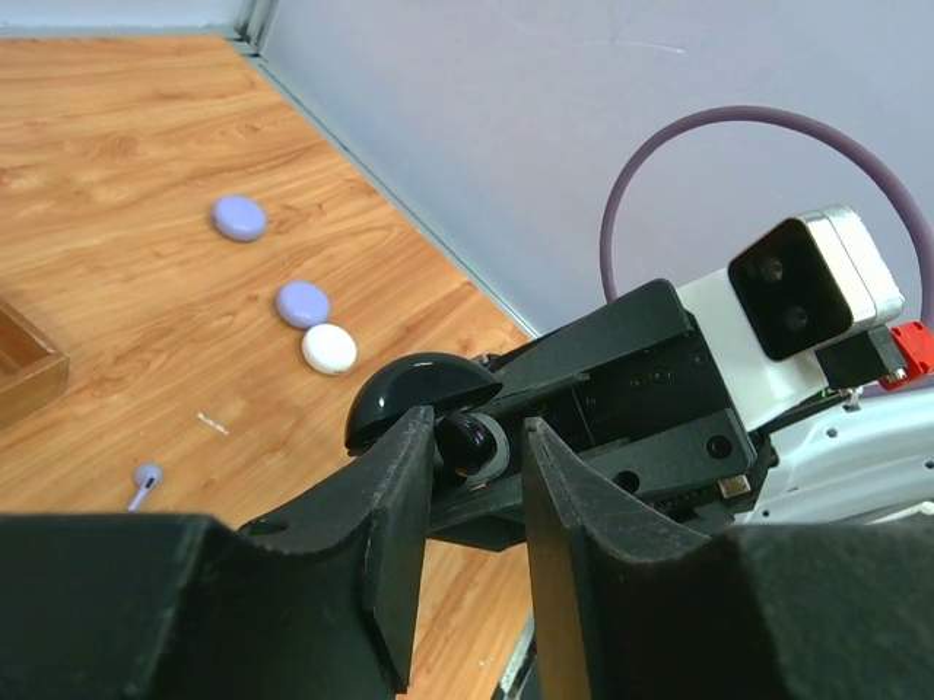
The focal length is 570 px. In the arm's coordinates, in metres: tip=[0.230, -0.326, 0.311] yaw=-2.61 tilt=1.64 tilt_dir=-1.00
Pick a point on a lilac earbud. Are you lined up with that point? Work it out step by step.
Lilac earbud: at (148, 474)
Going straight down, the gripper lands at: (207, 685)
Offset right in the picture: about -0.079 m
Offset up in the picture: about 0.109 m
Picture right, in the arm's axes = (cos(yaw), sin(yaw)) = (cos(-2.61), sin(-2.61)) = (-0.862, -0.507)
Picture up, in the arm's axes = (-sin(yaw), cos(yaw)) = (0.507, -0.862)
Move = offset right * picture right + offset up * picture up = -0.079 * (-0.862, -0.507) + 0.109 * (0.507, -0.862) = (0.123, -0.054) m
New position = tip + move = (0.230, -0.326) + (0.123, -0.054) = (0.353, -0.380) m
Length of the move = sqrt(0.123^2 + (-0.054)^2) = 0.134 m
Lined up (within 0.02 m)? 0.134 >= 0.02, so no
